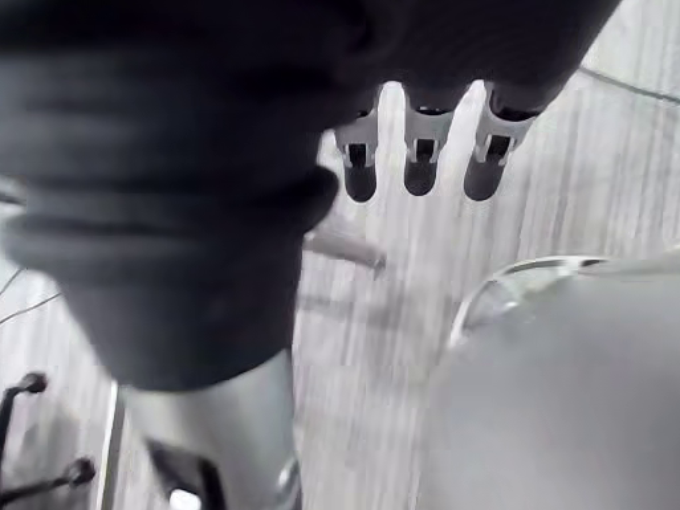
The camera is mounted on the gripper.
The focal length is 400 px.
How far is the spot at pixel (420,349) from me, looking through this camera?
About 59.2 cm.
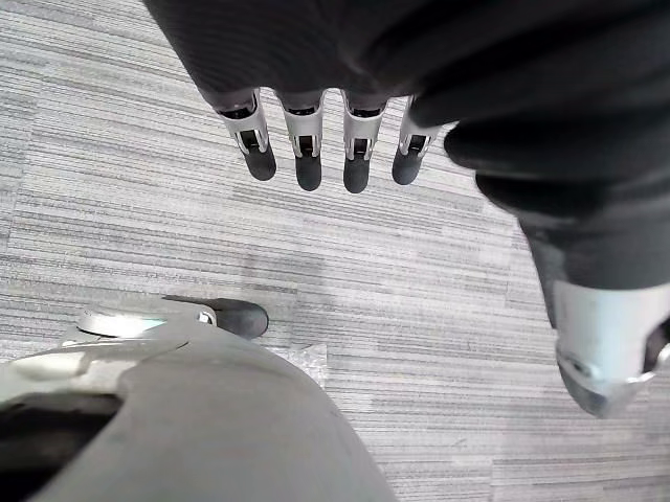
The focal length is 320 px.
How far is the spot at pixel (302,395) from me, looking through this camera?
About 15.2 cm.
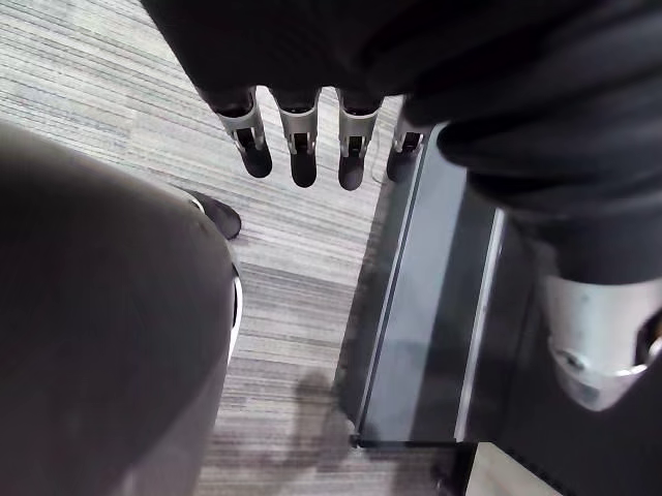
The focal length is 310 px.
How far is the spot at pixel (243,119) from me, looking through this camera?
About 12.2 cm.
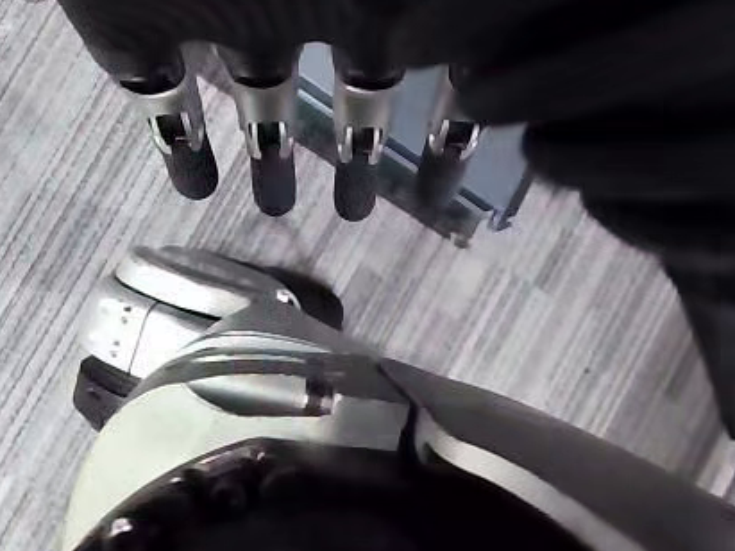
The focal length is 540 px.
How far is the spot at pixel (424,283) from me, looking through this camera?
About 61.0 cm.
